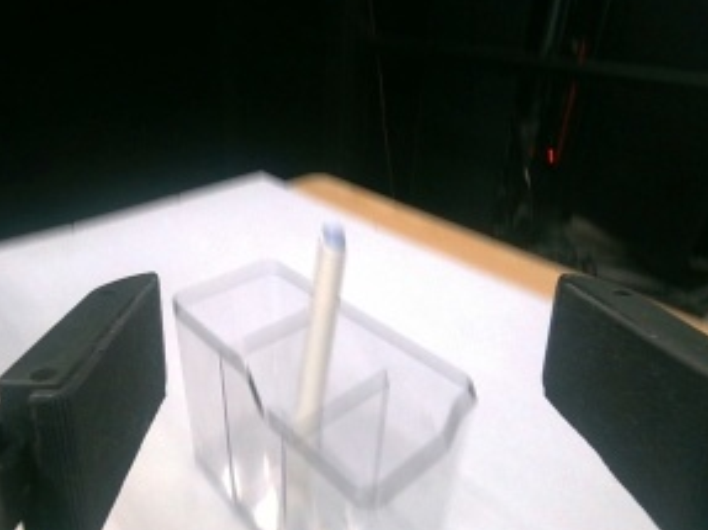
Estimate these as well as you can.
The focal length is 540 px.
Point (319, 314) and point (289, 82): how much farther off is the second one? No need to be exact.

about 119 cm

In terms of distance from the camera, does point (114, 134) exceed the stick near (319, 334)? True or false?

true

what is distance of point (615, 77) to the camera
No need to be exact.

about 107 cm

Estimate the distance from the camera to point (608, 186). No need to be exact.

about 191 cm

Camera distance of point (489, 329)? No need to be exact.

about 42 cm

Estimate depth: point (62, 274). No need to be exact.

about 45 cm

